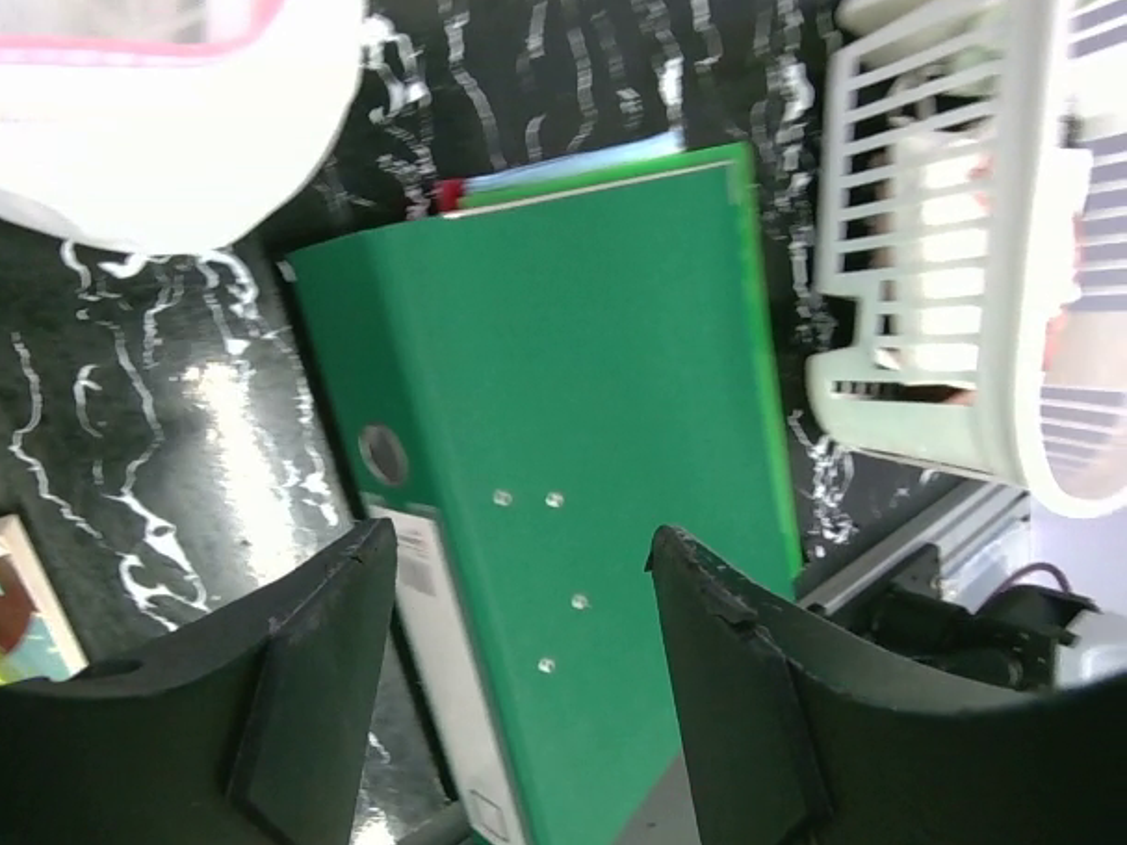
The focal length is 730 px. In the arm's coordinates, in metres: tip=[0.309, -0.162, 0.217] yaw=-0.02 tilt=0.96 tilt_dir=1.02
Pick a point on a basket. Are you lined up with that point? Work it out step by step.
Basket: pixel (971, 229)
Where the gripper would land if it went straight down: (255, 448)
Gap right in the image ≈ 0.371 m
Gap up in the image ≈ 0.121 m
Image right, in the arm's axes = (cos(yaw), sin(yaw)) = (cos(-0.02), sin(-0.02)) = (1.000, -0.020)
Image up, in the arm's axes = (-sin(yaw), cos(yaw)) = (0.020, 1.000)
Move = gap right × image right + gap up × image up = 0.371 × (1.000, -0.020) + 0.121 × (0.020, 1.000) = (0.373, 0.114) m
Goal = tip + move = (0.309, -0.162) + (0.373, 0.114) = (0.682, -0.048) m
Length of the move = √(0.373² + 0.114²) = 0.390 m
Lined up (within 0.02 m)? 0.390 ≥ 0.02, so no
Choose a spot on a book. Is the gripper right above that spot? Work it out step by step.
Book: pixel (6, 632)
Where the gripper would land if it went straight down: (255, 448)
Gap right in the image ≈ -0.092 m
Gap up in the image ≈ -0.057 m
Image right, in the arm's axes = (cos(yaw), sin(yaw)) = (cos(-0.02), sin(-0.02)) = (1.000, -0.020)
Image up, in the arm's axes = (-sin(yaw), cos(yaw)) = (0.020, 1.000)
Move = gap right × image right + gap up × image up = -0.092 × (1.000, -0.020) + (-0.057) × (0.020, 1.000) = (-0.093, -0.055) m
Goal = tip + move = (0.309, -0.162) + (-0.093, -0.055) = (0.216, -0.217) m
Length of the move = √((-0.093)² + (-0.055)²) = 0.108 m
Lined up (within 0.02 m)? 0.108 ≥ 0.02, so no
